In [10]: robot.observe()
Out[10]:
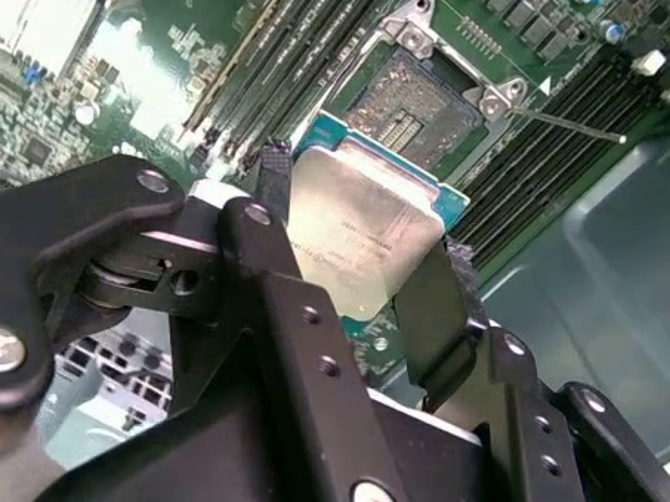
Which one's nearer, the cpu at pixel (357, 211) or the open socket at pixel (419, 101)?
The cpu.
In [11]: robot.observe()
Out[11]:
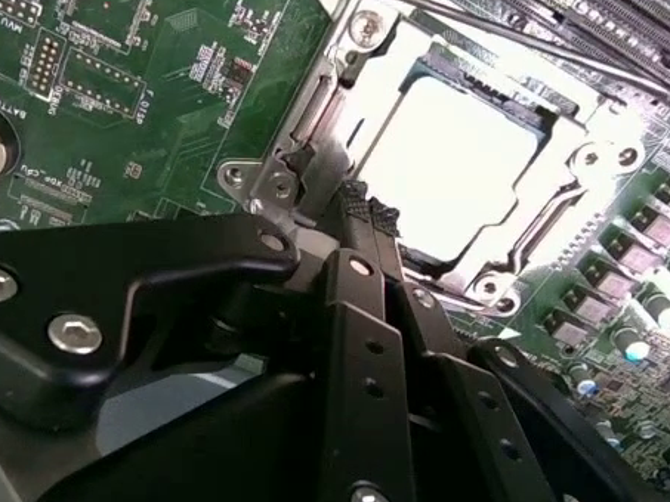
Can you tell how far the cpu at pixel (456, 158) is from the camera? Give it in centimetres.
15.5 centimetres.
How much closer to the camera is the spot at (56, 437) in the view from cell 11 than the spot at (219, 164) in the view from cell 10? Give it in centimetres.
20.9 centimetres.
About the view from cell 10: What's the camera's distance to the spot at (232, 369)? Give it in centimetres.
9.0 centimetres.
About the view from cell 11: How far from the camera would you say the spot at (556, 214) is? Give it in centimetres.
17.0 centimetres.
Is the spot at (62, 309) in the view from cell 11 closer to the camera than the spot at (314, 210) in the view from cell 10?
Yep.
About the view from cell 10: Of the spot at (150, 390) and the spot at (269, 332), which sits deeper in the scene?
The spot at (150, 390).
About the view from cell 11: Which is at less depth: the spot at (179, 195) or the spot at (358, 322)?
The spot at (358, 322).
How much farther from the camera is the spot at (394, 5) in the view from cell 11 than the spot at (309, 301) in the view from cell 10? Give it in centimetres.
5.2 centimetres.
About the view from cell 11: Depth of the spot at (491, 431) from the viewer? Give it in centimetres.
8.4 centimetres.
